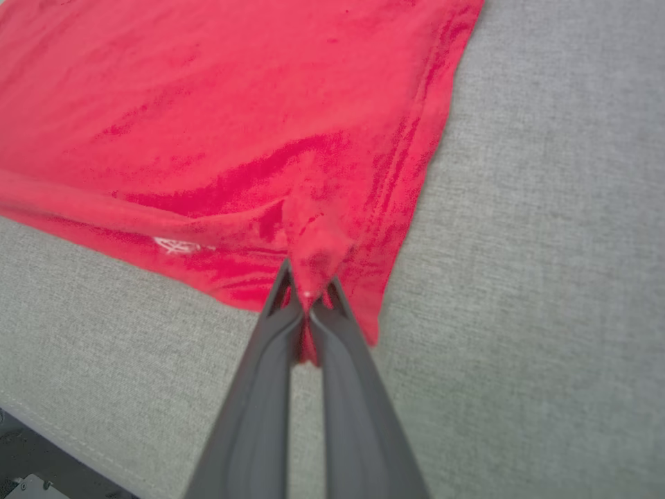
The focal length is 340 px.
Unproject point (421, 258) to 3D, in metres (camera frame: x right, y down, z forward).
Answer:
(0.038, 0.004, 0.151)

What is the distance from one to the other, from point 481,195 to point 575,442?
3.94 inches

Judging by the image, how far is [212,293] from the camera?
16.1 centimetres

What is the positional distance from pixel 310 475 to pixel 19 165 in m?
0.26

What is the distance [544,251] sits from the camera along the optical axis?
14.5 centimetres

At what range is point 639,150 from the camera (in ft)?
0.51

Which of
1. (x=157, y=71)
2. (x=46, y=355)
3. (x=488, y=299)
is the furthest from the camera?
(x=157, y=71)

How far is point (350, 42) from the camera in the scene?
0.644 ft

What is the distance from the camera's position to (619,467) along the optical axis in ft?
0.40

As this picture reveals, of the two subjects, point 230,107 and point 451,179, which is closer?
point 451,179

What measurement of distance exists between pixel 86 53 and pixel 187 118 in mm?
129

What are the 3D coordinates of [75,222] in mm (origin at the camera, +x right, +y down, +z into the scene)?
(-148, -16, 181)

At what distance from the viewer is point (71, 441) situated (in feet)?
0.52

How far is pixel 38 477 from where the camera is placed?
1.149 ft

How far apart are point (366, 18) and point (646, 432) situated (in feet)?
0.77

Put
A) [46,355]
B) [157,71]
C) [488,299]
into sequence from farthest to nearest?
1. [157,71]
2. [46,355]
3. [488,299]

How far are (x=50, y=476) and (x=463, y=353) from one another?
48.2cm

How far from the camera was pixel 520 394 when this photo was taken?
132mm

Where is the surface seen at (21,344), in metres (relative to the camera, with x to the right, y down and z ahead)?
(-0.178, 0.055, 0.175)

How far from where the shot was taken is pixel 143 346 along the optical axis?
0.16m

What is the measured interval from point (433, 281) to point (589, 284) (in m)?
0.06

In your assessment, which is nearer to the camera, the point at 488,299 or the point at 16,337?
the point at 488,299
